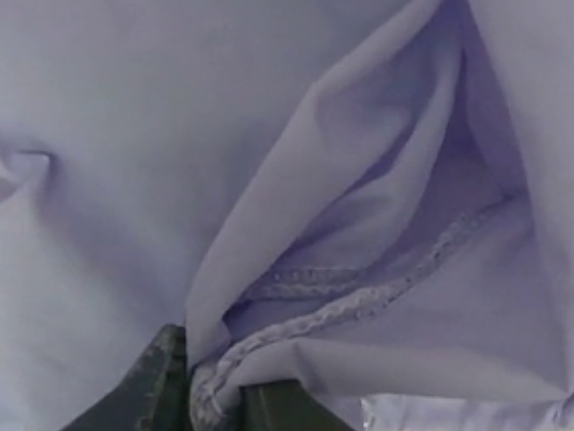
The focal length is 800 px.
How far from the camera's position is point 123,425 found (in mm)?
93

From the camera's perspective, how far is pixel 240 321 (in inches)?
5.38

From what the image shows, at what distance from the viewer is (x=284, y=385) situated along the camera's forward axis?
0.366ft

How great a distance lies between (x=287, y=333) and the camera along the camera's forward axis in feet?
0.420

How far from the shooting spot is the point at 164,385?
4.29 inches
